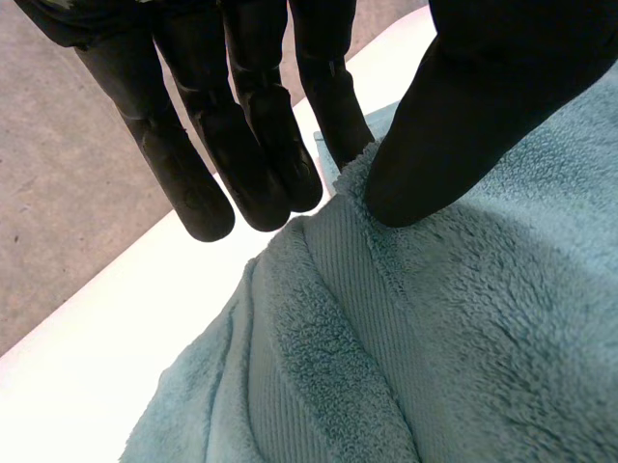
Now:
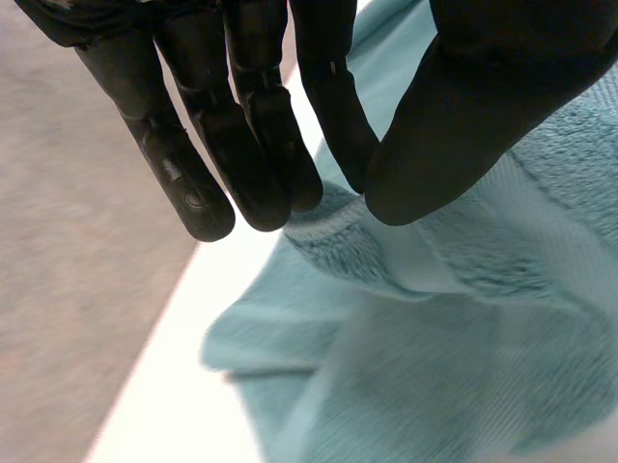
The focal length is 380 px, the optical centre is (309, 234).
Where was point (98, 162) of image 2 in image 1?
[89, 94]
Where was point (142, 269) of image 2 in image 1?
[94, 220]
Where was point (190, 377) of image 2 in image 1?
[90, 355]
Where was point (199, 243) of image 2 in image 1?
[166, 214]
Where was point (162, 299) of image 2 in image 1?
[105, 258]
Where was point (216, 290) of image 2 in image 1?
[159, 270]
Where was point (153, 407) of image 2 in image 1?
[39, 372]
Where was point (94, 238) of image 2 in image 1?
[53, 170]
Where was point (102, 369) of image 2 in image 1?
[9, 311]
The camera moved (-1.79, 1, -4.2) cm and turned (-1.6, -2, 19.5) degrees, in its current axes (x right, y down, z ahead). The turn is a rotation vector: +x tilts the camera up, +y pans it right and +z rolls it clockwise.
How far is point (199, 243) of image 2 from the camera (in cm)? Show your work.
In image 1: (166, 214)
Lens distortion: small
Without the rotation = (166, 214) rotated by (1.6, 2, -19.5) degrees = (180, 250)
Shift in x = 180 - 199 = -19 px
Pixels from centre = 180 - 309 = -129 px
Depth = (focal length * move right - pixels from centre * move ahead) / shift = (380 * (-1.79) - (-129) * (-4.2)) / (-19) = (-680.2 - 541.8) / (-19) = -1222 / (-19) = 64.3 cm
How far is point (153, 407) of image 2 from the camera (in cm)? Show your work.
In image 1: (39, 372)
Lens distortion: small
Without the rotation = (39, 372) rotated by (1.6, 2, -19.5) degrees = (119, 434)
Shift in x = 119 - 153 = -34 px
Pixels from centre = 119 - 309 = -190 px
Depth = (focal length * move right - pixels from centre * move ahead) / shift = (380 * (-1.79) - (-190) * (-4.2)) / (-34) = (-680.2 - 798) / (-34) = -1478.2 / (-34) = 43.5 cm
